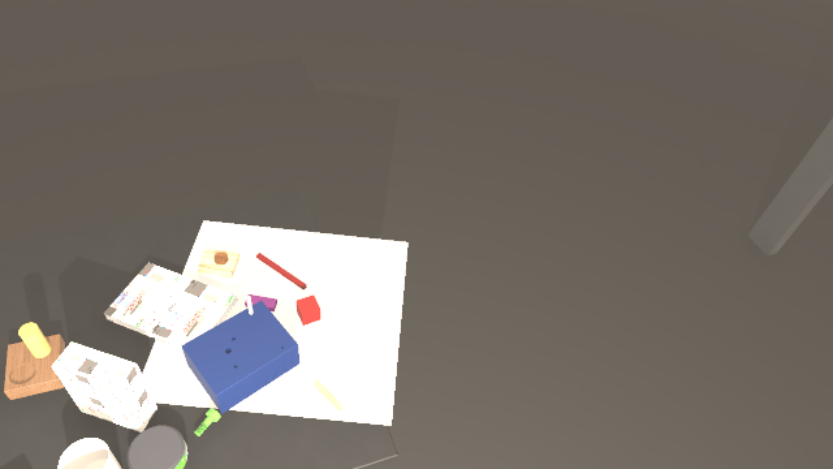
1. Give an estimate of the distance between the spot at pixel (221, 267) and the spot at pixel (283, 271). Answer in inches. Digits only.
4.7
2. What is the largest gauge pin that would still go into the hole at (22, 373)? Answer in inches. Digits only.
1.6
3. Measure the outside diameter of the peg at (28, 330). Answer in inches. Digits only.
1.1
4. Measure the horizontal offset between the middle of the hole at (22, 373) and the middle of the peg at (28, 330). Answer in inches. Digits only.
1.8
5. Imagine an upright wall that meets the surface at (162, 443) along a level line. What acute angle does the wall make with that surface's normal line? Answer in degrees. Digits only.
0
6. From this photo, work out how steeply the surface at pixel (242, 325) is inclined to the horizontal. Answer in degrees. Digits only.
0
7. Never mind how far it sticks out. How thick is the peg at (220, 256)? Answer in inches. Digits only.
1.0
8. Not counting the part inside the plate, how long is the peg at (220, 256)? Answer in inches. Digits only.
0.4
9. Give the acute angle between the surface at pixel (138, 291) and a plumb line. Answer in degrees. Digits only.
90
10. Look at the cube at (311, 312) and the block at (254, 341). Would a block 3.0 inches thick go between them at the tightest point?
no
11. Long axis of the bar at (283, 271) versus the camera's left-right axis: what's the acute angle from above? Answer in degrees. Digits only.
36
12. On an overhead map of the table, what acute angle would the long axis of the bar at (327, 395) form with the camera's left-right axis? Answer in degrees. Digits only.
45
